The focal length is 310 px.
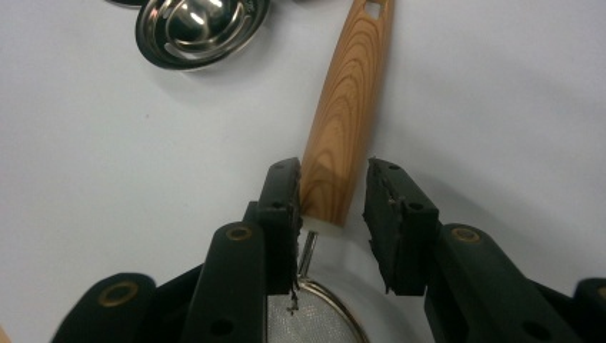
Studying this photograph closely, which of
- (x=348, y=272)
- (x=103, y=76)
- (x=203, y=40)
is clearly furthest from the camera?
(x=103, y=76)

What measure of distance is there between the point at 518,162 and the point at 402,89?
0.056 metres

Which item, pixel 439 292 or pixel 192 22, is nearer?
pixel 439 292

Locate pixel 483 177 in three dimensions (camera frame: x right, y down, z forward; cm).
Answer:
(7.4, 0.3, 12.6)

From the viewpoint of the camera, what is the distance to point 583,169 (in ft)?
0.392

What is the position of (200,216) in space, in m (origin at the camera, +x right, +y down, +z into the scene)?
(-0.048, 0.022, 0.147)

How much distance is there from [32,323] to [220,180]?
0.120 meters

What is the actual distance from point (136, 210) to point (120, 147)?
0.036 meters

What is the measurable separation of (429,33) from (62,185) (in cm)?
20.4

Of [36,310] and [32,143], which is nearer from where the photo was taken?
[36,310]

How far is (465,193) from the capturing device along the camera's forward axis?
4.97 inches

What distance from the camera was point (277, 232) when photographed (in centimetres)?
7.6

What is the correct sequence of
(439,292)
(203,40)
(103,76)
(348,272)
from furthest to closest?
(103,76) → (203,40) → (348,272) → (439,292)

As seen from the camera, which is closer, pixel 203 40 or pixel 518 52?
pixel 518 52

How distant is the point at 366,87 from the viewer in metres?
0.132

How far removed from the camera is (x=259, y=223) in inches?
2.98

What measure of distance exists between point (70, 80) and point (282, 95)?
13.1cm

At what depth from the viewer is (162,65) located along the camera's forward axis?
152 millimetres

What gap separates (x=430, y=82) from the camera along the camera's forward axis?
0.453 ft

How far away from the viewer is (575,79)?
127 millimetres

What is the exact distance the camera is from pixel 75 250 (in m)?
0.158

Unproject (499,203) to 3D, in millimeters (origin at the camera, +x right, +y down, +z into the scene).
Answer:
(78, 13, 123)

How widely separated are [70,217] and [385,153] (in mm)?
164
